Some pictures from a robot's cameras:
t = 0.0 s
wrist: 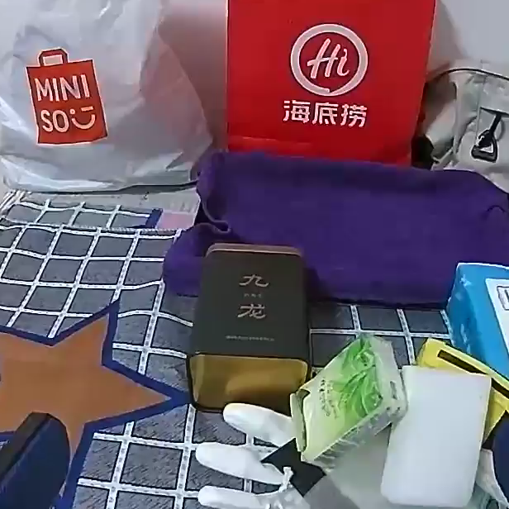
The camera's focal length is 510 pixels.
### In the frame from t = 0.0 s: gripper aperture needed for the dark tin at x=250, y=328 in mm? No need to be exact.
The real-world width of the dark tin at x=250, y=328 is close to 78 mm.

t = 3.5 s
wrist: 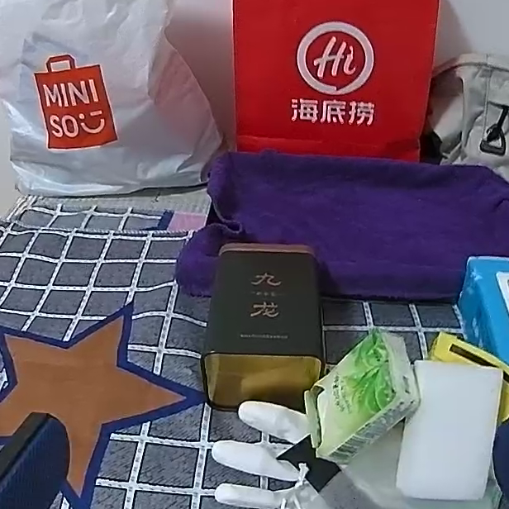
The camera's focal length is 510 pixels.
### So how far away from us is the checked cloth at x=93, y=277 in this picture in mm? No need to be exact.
The depth of the checked cloth at x=93, y=277 is 461 mm.

